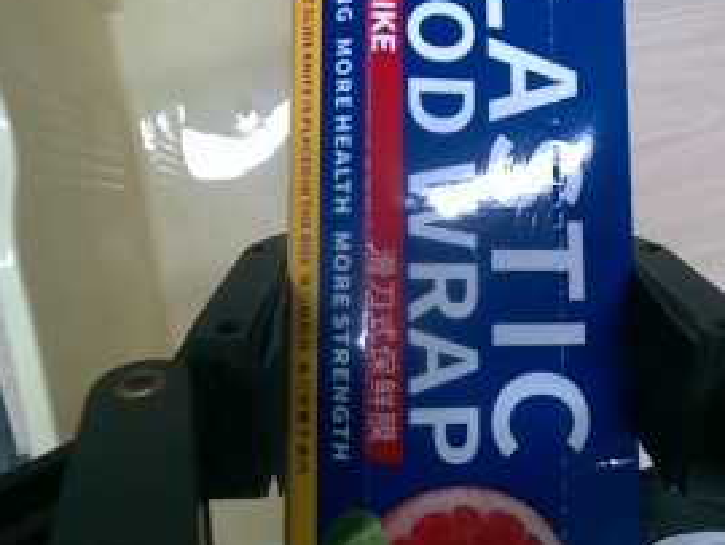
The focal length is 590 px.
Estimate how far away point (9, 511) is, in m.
0.062
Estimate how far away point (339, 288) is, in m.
0.085
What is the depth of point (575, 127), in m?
0.090
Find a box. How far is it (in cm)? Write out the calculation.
Pixel: (465, 447)
Edges: (291, 238), (629, 238)
Apparent size = 629 - 291 = 338 px
Actual size ~ 5.1 cm
Distance = focal length * actual size / apparent size = 590 * 5.1 / 338 = 8.9 cm
